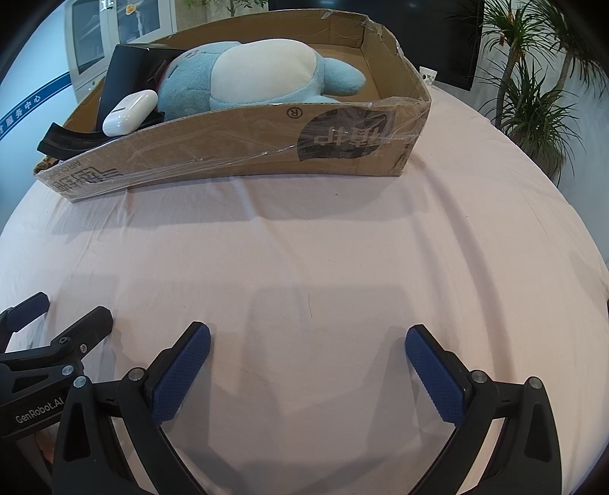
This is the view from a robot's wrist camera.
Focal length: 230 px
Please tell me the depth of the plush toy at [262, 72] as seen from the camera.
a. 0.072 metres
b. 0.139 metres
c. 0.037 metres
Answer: b
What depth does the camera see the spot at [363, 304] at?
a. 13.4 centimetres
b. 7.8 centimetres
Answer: a
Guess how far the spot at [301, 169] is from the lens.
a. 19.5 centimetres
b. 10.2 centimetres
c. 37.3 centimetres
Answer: a
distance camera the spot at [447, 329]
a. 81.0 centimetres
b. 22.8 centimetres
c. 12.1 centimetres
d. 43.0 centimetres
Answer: c
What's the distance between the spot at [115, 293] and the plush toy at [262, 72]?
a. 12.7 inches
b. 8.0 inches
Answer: b
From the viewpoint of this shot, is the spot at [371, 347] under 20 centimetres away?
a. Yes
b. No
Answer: a
